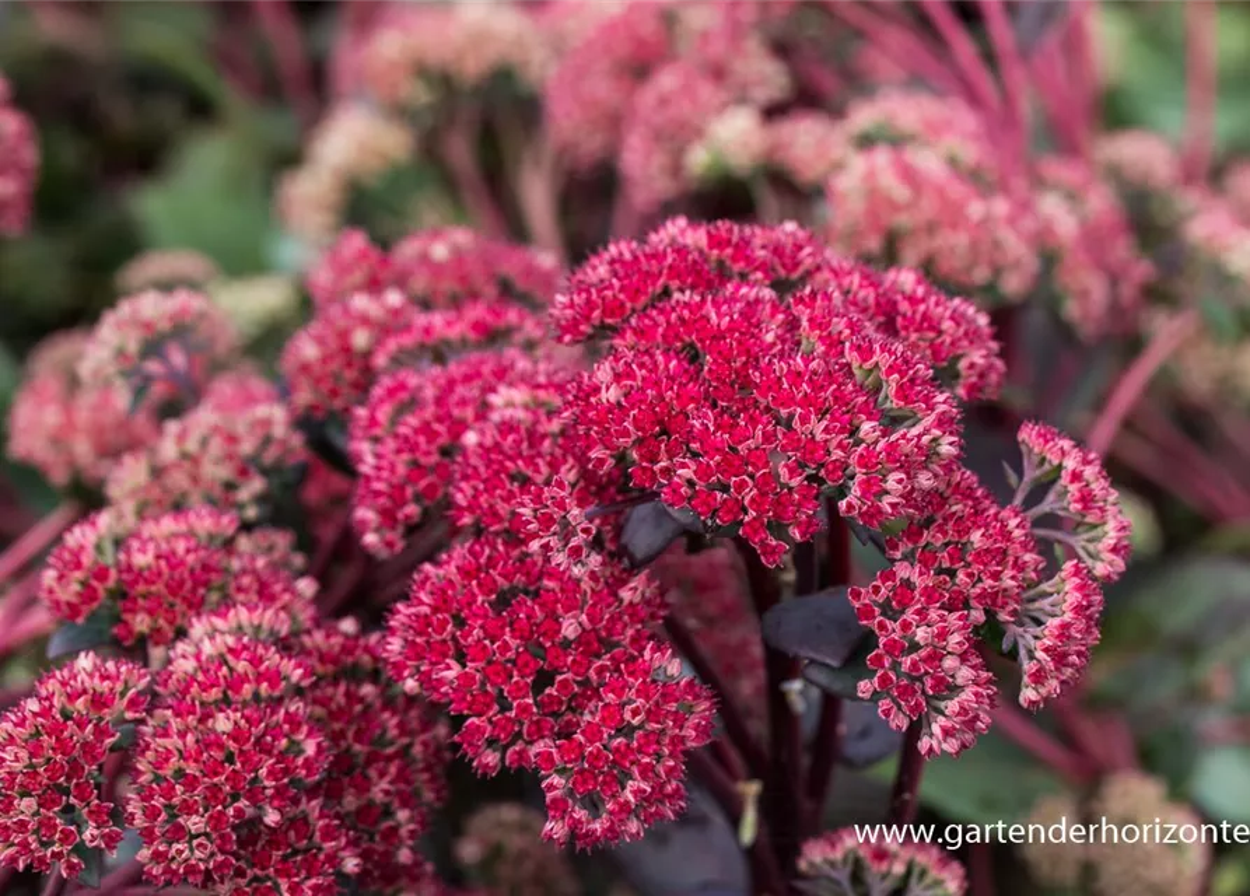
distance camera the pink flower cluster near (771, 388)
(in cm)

~35.2 centimetres.

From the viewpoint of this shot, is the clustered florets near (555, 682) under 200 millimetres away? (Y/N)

N.

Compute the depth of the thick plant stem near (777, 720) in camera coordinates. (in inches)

~15.8 inches.

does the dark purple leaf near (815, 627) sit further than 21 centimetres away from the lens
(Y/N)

Y.

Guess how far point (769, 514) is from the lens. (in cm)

~34.3 centimetres.

